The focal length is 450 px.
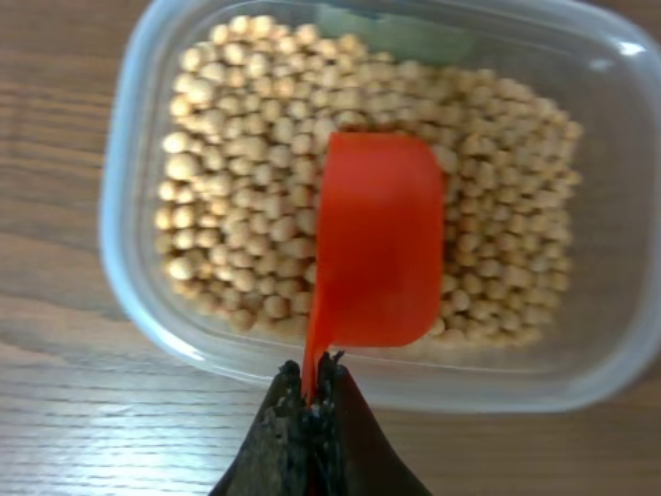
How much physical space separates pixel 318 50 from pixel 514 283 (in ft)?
0.327

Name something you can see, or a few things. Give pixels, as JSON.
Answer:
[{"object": "clear plastic tub", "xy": [412, 379]}, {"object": "red scoop", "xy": [380, 240]}]

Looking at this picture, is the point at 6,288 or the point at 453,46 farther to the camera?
the point at 6,288

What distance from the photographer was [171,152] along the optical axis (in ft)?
0.416

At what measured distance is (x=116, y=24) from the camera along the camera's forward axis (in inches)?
7.20

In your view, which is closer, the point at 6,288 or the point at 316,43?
the point at 316,43

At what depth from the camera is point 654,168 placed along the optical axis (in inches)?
5.48

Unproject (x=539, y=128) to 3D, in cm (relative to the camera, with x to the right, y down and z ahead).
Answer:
(7.1, -4.1, 15.7)

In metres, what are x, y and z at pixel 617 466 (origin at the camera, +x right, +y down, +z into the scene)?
(0.133, 0.102, 0.217)

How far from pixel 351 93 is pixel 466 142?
42mm

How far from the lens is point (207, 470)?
7.39 inches

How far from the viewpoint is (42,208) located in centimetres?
17.8

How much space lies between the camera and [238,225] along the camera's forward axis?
0.439 feet

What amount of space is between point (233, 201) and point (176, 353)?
47 millimetres

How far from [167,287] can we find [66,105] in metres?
0.113

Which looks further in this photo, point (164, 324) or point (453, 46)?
point (453, 46)

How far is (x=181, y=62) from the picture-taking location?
124 millimetres

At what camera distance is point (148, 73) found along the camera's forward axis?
0.116m
